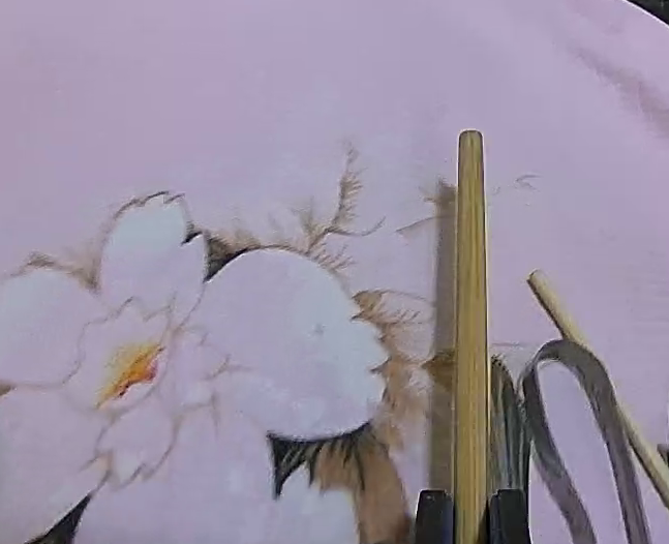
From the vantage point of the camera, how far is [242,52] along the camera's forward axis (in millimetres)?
218

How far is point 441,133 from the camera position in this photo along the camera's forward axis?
219 mm

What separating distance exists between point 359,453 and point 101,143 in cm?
11.4

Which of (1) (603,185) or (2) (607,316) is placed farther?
(1) (603,185)

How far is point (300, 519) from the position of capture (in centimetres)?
12.0

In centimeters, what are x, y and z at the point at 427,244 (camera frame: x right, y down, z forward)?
(2.7, -0.8, 18.3)

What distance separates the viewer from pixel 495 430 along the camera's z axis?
148mm

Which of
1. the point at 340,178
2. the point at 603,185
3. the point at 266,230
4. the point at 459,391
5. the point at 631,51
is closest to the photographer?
the point at 459,391

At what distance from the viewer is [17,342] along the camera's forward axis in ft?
0.43

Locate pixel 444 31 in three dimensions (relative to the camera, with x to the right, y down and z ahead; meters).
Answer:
(0.045, -0.109, 0.268)

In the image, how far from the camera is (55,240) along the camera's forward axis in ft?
0.49

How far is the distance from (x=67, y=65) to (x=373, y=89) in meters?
0.11

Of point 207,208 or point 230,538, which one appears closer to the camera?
point 230,538

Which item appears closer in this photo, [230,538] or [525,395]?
[230,538]

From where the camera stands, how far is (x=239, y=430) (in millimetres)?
130

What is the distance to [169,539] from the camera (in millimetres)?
110

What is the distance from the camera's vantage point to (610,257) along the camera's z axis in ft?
0.67

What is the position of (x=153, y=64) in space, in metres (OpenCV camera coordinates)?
(-0.063, -0.070, 0.202)

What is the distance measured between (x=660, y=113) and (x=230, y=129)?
0.685 feet

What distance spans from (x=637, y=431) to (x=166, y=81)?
0.18 meters

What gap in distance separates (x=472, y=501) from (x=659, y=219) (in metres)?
0.16

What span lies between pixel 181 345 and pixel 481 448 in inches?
2.76

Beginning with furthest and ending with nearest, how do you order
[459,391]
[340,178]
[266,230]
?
[340,178], [266,230], [459,391]
